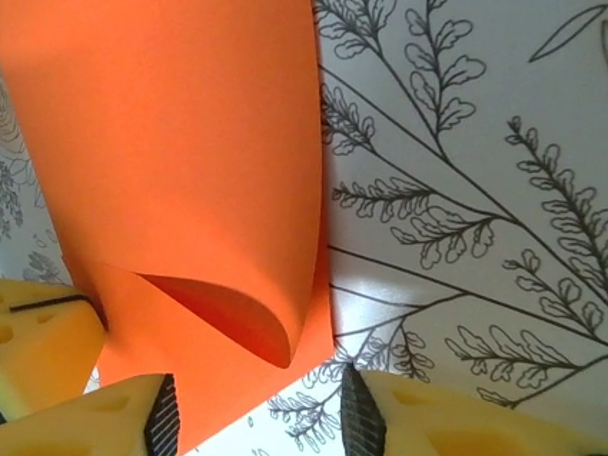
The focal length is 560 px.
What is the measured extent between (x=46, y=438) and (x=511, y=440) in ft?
0.191

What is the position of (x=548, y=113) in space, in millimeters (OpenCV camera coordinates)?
(30, -14, 70)

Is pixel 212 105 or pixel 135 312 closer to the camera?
pixel 212 105

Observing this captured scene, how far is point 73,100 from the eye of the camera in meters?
0.120

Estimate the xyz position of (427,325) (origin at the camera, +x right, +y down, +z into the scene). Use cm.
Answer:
(2.0, 1.6, 9.4)

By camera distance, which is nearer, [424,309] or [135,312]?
[424,309]

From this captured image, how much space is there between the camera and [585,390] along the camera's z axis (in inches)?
3.23

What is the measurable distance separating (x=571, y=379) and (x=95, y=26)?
4.02 inches

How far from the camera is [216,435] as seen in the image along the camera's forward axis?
0.151m

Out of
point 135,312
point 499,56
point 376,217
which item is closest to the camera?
point 499,56

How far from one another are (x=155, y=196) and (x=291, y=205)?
3.5cm

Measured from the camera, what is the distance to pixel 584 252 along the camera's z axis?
2.92 inches

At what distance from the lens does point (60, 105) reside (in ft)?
0.408

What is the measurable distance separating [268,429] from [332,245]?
0.058 m

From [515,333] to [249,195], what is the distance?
0.158ft

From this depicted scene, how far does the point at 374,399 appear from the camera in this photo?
0.266ft

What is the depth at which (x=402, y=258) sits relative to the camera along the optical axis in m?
0.092

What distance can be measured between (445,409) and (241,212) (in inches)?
1.89

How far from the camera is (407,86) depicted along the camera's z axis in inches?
3.11

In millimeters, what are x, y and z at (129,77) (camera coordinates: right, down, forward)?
(-34, -30, 106)

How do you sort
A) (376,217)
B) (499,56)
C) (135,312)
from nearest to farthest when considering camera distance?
(499,56), (376,217), (135,312)

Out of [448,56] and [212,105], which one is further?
[212,105]

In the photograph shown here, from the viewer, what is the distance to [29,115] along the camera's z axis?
138 mm
